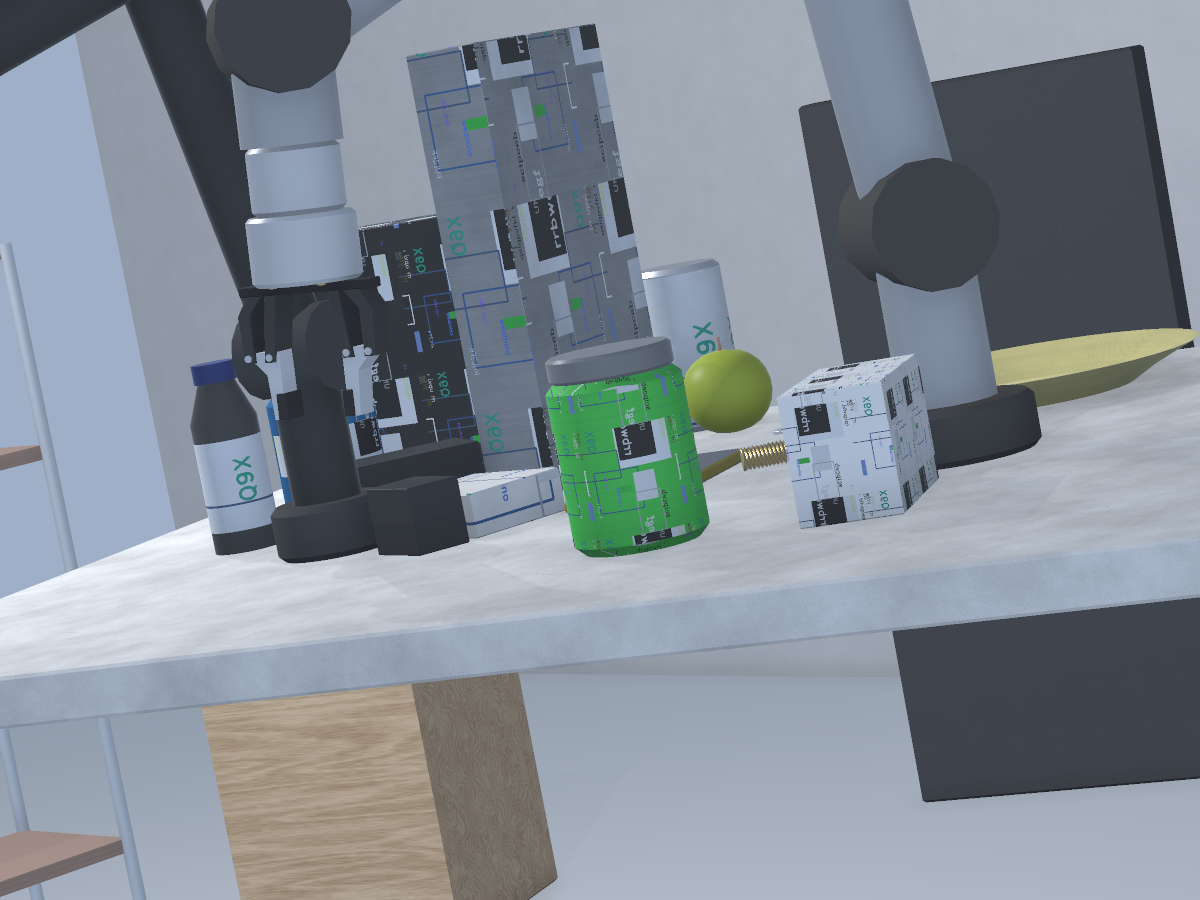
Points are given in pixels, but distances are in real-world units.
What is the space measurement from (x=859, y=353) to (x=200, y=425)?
8.678 feet

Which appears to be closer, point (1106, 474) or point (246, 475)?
point (1106, 474)

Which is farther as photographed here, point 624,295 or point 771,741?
point 771,741

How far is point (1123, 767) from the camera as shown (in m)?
4.83

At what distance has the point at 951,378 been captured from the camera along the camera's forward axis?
6.847 feet

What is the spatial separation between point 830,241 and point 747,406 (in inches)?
95.73

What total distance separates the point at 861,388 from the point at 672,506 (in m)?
0.13

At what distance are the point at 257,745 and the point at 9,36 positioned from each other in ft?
8.83

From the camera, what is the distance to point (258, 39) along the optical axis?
1.98 meters

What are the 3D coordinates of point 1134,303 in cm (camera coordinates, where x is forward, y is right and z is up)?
(470.8, 73.3, 20.1)

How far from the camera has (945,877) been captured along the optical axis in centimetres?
451.5

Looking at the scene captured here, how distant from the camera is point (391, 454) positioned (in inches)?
92.36

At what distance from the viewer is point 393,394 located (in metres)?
2.46

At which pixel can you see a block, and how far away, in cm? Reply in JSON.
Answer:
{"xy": [418, 515], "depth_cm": 213.0}

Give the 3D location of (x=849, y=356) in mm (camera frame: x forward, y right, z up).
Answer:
(4883, 355, 133)

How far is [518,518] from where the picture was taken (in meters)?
2.19

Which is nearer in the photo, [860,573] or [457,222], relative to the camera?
[860,573]

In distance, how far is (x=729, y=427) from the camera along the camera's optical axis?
246.6cm
